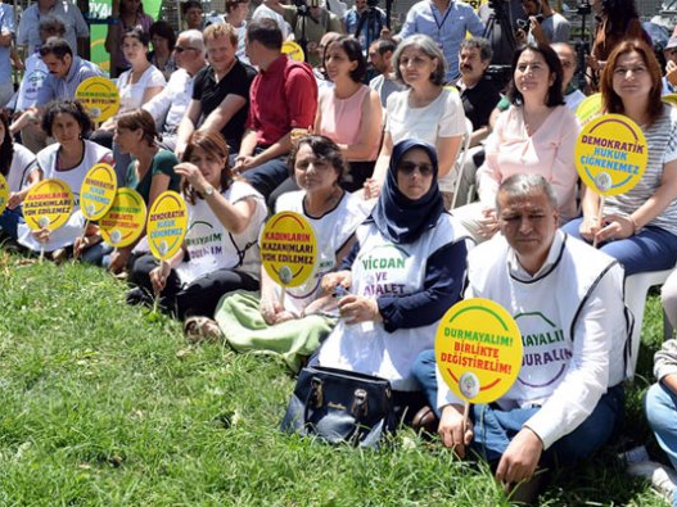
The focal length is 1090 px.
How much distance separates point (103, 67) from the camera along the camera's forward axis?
38.3 feet

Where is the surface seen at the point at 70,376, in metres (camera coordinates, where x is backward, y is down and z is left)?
(-5.14, 0.58, 1.27)

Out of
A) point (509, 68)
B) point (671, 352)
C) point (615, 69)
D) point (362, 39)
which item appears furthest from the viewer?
point (362, 39)

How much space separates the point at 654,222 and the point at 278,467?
218cm

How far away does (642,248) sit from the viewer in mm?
4979

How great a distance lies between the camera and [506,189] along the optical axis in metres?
4.00

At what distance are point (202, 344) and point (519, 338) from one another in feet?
7.34

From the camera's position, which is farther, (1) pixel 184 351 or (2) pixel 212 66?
(2) pixel 212 66

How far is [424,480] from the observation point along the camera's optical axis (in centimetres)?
396

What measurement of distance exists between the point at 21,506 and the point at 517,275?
6.55ft

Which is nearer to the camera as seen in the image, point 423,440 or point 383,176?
point 423,440

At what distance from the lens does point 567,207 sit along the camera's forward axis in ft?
18.4

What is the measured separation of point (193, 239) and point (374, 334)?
1.85 m

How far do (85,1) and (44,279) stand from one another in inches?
246

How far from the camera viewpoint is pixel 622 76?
5106 millimetres

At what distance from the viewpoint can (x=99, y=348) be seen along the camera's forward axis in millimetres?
5566

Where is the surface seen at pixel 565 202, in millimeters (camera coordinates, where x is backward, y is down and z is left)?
(-5617, -262, -1159)

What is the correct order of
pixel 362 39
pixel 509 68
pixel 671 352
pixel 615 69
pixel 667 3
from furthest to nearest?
pixel 667 3 → pixel 362 39 → pixel 509 68 → pixel 615 69 → pixel 671 352

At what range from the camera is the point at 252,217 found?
19.9ft

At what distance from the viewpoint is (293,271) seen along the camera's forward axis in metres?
5.30

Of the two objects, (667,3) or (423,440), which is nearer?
(423,440)

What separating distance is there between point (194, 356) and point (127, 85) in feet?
14.3

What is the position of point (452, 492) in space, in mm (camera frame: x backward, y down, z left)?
(-3940, 858, -410)
